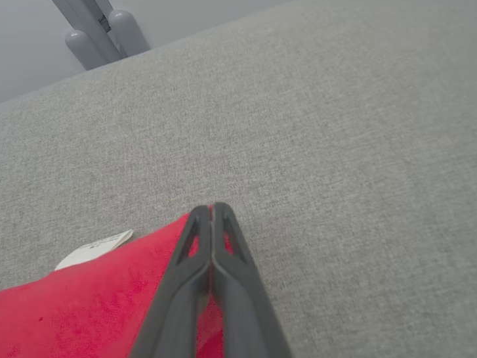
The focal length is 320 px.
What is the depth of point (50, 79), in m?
0.575
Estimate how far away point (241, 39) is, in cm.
21.7
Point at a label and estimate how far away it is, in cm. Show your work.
Pixel: (93, 249)
Opposite edges: (57, 263), (133, 236)
Apparent size = √((133 − 57)² + (263 − 236)²) = 81 px
Real size ≈ 4.3 cm
Distance from the camera = focal length × real size / apparent size = 320 × 4.3 / 81 = 17.0 cm
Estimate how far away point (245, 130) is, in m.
0.178
